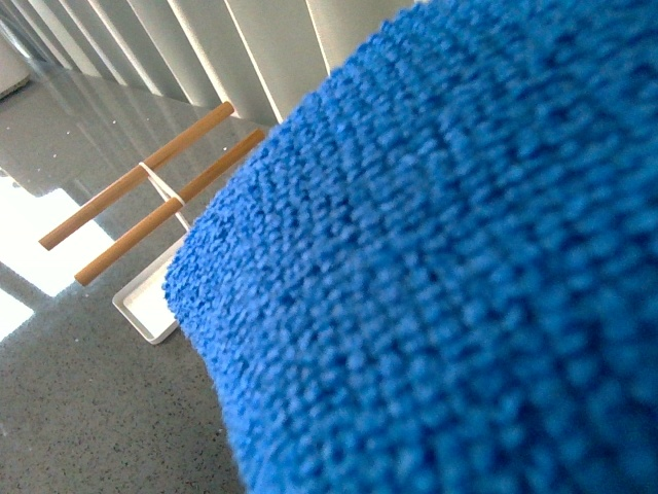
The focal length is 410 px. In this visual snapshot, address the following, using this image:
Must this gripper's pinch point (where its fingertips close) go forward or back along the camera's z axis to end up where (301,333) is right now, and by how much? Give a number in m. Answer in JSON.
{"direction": "back", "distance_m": 0.032}

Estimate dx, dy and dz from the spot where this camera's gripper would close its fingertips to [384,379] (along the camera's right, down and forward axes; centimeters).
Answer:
(-0.1, -0.6, -4.9)

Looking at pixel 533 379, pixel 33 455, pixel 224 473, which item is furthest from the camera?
pixel 33 455

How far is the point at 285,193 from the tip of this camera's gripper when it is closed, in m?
0.042

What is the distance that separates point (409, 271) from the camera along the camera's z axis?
0.210 ft

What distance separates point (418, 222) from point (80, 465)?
0.440 meters

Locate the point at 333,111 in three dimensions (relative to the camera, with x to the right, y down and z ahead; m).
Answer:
(0.001, -0.030, 0.086)

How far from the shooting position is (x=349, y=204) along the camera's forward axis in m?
0.074

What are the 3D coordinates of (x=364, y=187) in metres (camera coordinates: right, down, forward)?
(0.006, -0.011, 0.073)

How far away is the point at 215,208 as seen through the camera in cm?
10.5

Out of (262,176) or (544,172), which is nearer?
(544,172)

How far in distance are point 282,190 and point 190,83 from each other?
0.783 meters

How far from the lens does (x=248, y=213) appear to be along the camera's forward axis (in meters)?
0.088

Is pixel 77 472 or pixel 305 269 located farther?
pixel 77 472

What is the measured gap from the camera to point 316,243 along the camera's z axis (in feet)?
0.242

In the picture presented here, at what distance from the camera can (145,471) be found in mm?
354

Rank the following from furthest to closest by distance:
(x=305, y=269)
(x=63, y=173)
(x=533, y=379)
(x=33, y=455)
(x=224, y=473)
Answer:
(x=63, y=173)
(x=33, y=455)
(x=224, y=473)
(x=305, y=269)
(x=533, y=379)

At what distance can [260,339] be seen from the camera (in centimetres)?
7.3

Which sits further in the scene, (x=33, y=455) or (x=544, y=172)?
(x=33, y=455)

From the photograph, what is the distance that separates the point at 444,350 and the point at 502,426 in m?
0.011

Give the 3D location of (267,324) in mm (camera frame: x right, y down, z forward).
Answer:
(-11, 13, 73)

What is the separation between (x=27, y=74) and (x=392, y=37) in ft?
4.810

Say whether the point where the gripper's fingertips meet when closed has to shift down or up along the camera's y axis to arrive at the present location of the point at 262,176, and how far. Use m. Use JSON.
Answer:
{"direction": "up", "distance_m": 0.039}

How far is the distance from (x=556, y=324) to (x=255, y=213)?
0.059m

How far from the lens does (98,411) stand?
1.334ft

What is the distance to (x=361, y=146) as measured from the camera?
0.255 feet
